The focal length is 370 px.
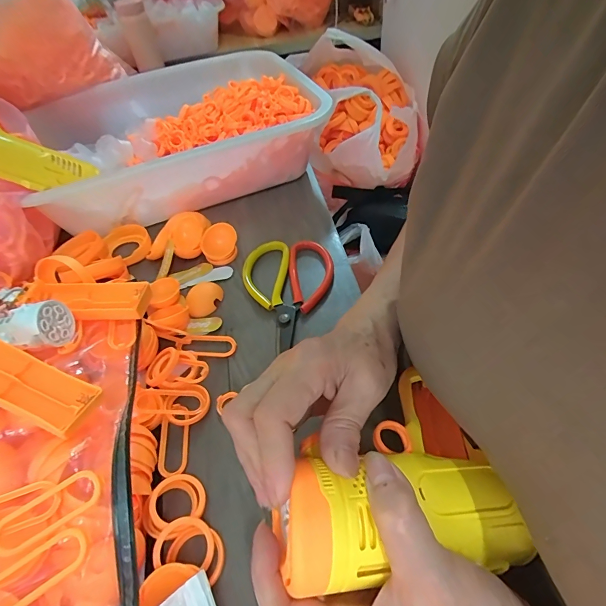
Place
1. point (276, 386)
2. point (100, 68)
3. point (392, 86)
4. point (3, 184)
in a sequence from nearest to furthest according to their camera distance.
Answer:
point (276, 386), point (3, 184), point (100, 68), point (392, 86)

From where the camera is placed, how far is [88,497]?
20.3 cm

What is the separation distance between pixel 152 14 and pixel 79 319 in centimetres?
72.8

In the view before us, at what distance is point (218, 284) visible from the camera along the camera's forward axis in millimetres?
383

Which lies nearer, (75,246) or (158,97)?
(75,246)

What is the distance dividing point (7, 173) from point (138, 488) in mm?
326

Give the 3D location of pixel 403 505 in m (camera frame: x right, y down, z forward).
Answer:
(0.043, 0.085, 0.157)

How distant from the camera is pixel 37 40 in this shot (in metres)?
0.493

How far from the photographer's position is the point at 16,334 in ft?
0.873

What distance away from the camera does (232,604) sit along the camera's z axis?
21.5cm

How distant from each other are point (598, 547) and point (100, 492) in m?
0.224

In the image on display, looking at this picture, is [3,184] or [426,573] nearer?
[426,573]

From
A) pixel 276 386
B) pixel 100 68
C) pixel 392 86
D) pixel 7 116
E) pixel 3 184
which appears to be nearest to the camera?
pixel 276 386

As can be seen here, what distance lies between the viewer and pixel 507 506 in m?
0.187

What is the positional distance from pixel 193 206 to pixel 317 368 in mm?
339

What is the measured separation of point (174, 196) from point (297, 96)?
199mm

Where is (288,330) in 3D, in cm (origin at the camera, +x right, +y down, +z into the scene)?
(-1.3, 2.5, 33.0)

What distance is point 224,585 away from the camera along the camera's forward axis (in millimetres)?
221

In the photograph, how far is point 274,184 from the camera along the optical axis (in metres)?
0.481

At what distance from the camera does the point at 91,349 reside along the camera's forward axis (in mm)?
289

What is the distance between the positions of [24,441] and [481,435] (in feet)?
0.839

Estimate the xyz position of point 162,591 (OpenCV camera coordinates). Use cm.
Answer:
(-7.8, 15.9, 20.5)

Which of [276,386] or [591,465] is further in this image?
[276,386]
